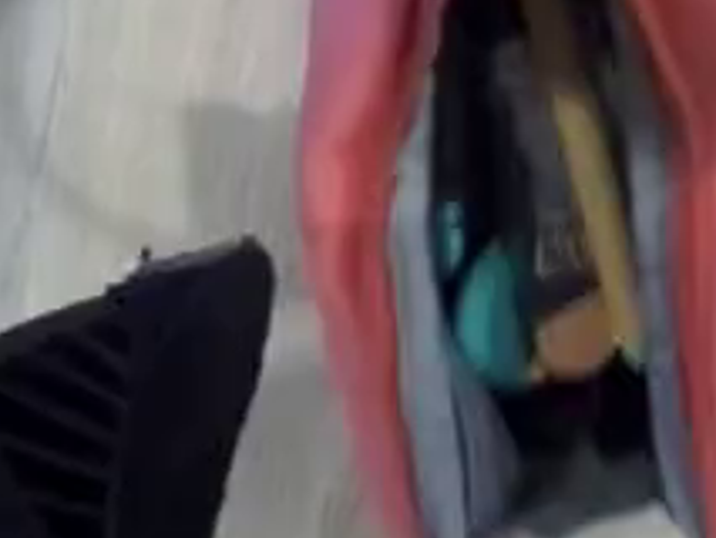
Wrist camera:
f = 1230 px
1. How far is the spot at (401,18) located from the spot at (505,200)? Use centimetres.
7.9 cm.
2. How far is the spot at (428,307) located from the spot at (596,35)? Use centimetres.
6.2 cm.
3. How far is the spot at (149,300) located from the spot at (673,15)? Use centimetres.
9.2 cm.
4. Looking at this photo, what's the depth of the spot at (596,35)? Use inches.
9.2 in.
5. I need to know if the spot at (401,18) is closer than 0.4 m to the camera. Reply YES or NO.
YES.
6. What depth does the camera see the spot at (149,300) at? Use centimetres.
16.7 cm.
